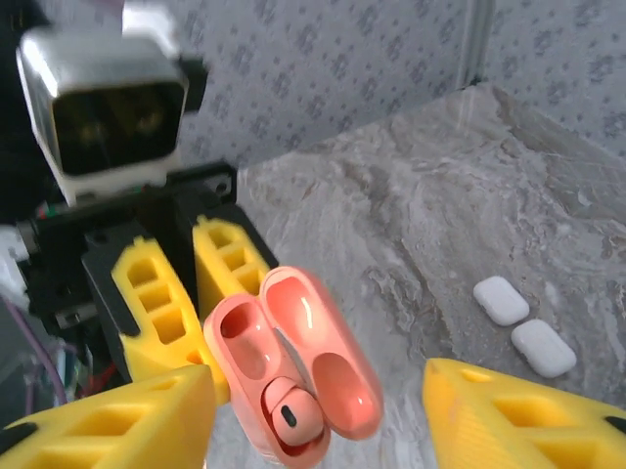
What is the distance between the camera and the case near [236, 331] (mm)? 133 mm
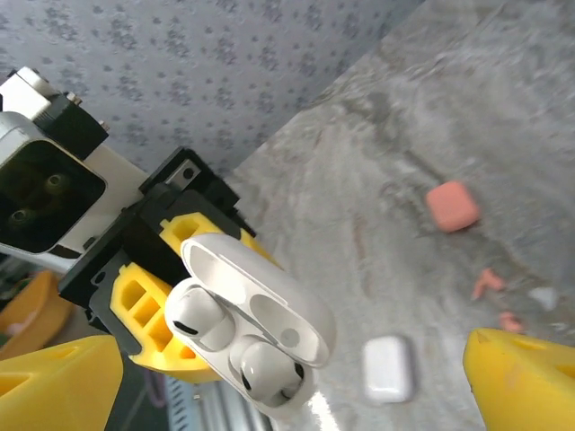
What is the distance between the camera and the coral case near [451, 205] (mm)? 382 mm
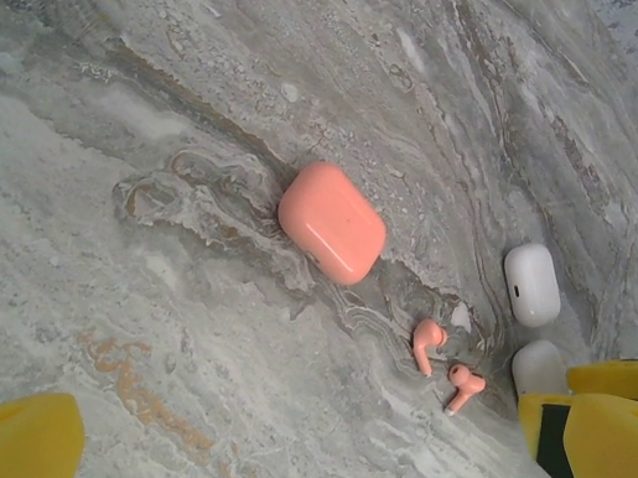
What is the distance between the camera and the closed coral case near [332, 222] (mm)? 234 mm
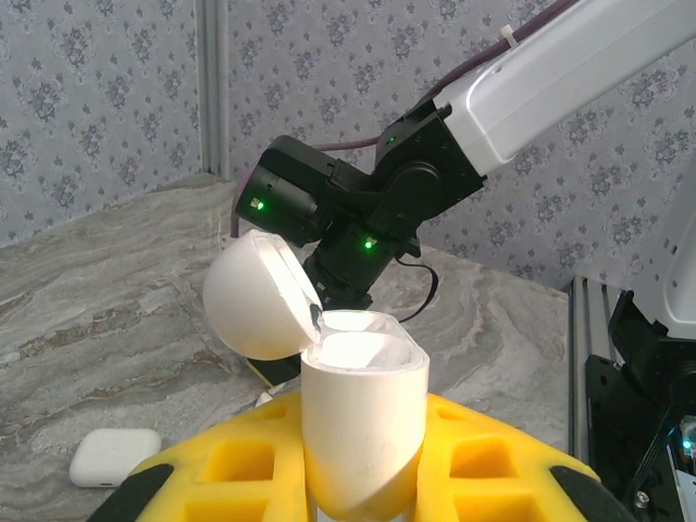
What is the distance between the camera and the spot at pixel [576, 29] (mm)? 242 mm
